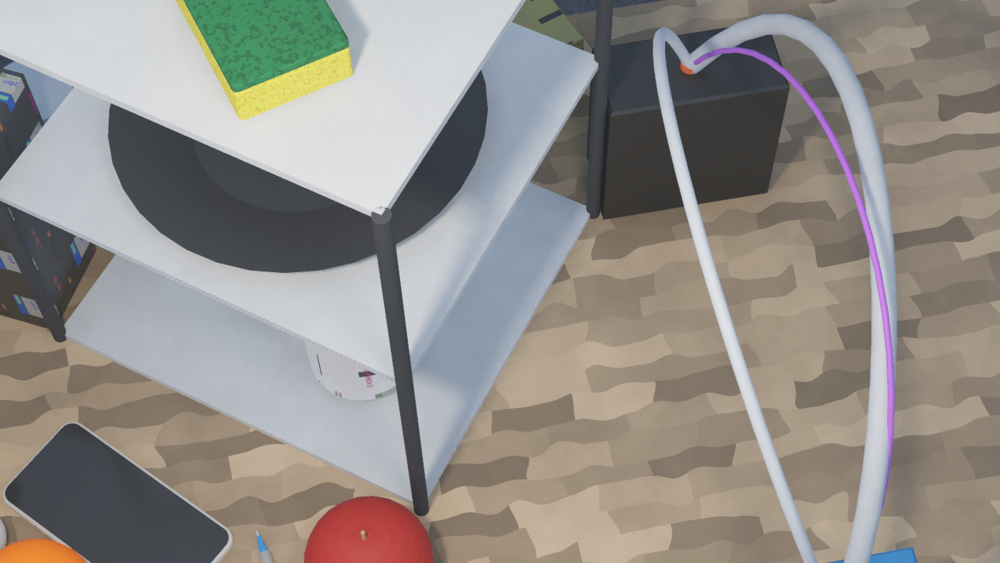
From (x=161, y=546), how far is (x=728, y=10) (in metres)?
0.618

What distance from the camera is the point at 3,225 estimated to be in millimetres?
1117

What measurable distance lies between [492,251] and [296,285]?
255mm

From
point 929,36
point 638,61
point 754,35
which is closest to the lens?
point 754,35

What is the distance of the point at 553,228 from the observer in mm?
1289

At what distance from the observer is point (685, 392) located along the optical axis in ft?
4.019

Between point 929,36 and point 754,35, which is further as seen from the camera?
point 929,36

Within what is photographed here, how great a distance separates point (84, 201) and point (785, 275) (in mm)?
507

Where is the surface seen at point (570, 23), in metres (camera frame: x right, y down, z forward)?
(0.053, -0.194, 1.308)

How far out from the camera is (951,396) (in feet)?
4.003

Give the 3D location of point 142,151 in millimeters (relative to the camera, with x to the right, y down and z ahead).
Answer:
(-225, -82, 1091)

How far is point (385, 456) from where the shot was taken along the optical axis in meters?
1.197

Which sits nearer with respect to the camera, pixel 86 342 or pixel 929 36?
pixel 86 342

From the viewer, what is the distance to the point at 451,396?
122.0 cm

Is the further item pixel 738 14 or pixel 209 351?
pixel 738 14

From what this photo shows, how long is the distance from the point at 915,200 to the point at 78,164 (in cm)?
61.4

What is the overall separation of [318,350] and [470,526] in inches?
6.19

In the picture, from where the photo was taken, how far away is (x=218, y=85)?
0.905 meters

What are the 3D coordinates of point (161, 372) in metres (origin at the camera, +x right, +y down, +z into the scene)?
(-0.240, 0.065, 1.233)

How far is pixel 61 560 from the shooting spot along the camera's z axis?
109.9 cm

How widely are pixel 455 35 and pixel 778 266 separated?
441 millimetres

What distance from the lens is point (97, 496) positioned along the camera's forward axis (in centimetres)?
118.2

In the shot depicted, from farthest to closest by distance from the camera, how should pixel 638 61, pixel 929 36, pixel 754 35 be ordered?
pixel 929 36 → pixel 638 61 → pixel 754 35
